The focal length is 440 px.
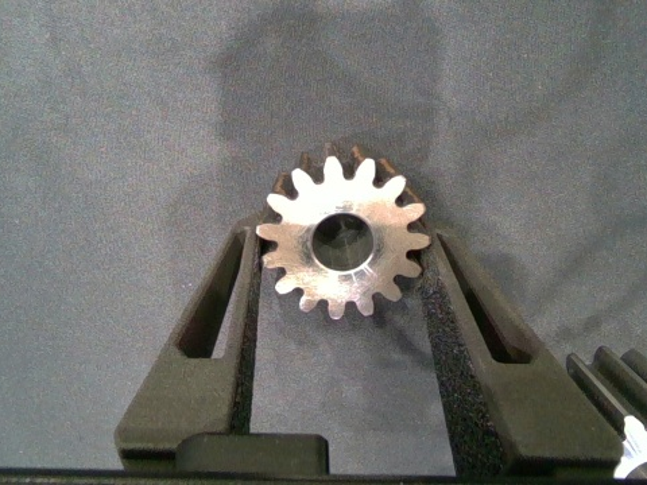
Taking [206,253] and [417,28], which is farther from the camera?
[206,253]

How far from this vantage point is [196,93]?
119 millimetres

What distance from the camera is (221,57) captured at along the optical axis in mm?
116

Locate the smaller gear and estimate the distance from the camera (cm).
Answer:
(345, 247), 12.2 cm

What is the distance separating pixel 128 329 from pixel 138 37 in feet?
0.301

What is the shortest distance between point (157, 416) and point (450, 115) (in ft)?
0.340

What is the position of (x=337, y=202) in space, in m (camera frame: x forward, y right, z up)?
(0.108, 0.003, 0.010)

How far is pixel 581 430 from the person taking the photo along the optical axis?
68mm

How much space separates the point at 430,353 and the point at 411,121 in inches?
3.04

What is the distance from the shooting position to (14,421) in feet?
0.520

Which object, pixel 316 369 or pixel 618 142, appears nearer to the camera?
pixel 618 142

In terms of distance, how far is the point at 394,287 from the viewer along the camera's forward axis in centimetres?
11.9

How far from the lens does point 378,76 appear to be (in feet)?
0.390

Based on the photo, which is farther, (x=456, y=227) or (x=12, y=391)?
(x=12, y=391)

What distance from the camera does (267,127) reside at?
0.123 meters

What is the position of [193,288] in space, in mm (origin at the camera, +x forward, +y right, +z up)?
(140, -42, -15)

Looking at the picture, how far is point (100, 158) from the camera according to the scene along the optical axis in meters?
0.125

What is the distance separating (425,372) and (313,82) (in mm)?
102
